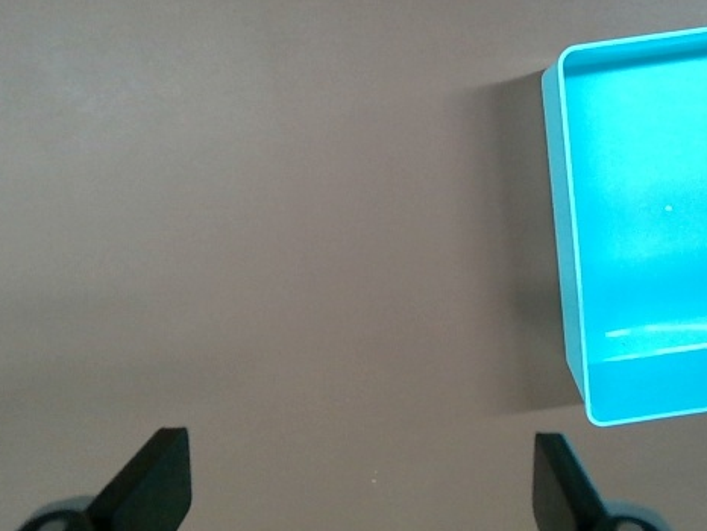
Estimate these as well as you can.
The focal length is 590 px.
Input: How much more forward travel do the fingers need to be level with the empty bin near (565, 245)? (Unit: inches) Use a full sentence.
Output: The axial distance from the jaws to the empty bin near (565, 245) is 14.7 in.
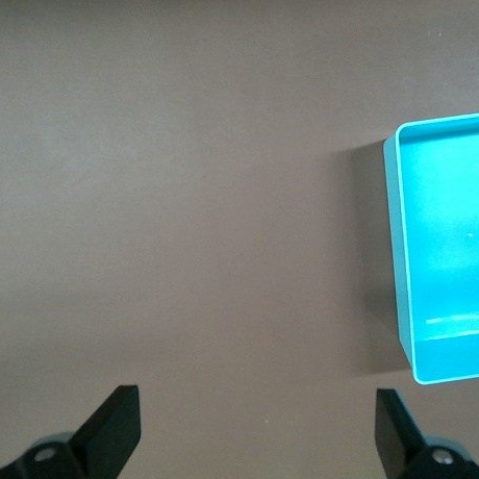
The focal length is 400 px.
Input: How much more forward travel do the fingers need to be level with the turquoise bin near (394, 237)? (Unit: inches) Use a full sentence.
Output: The axial distance from the jaws to the turquoise bin near (394, 237) is 15.6 in.
